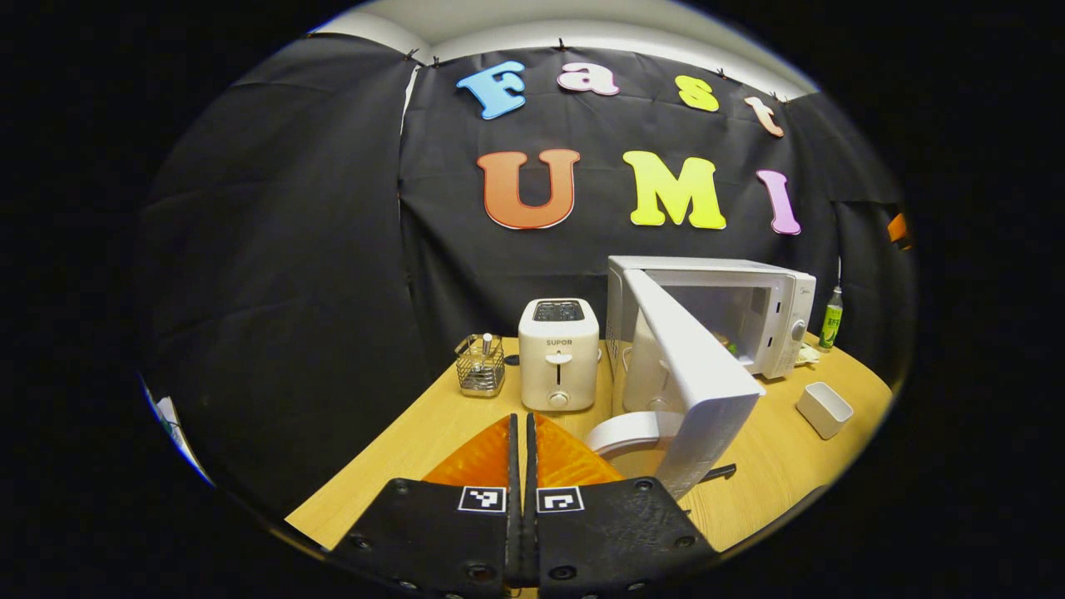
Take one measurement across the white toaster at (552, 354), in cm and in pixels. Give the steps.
Real size ≈ 11.6 cm
Edge pixels: (519, 354), (598, 354)
Size in the image = 598 − 519 = 79 px
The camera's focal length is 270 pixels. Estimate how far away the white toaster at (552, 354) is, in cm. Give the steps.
Distance from the camera = focal length × real size / size in the image = 270 × 11.6 / 79 = 39.6 cm
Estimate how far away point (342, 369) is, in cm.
59.1
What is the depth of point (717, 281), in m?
0.36
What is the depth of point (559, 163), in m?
0.72
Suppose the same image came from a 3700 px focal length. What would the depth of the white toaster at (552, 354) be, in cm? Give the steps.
Distance from the camera = focal length × real size / size in the image = 3700 × 11.6 / 79 = 543.3 cm
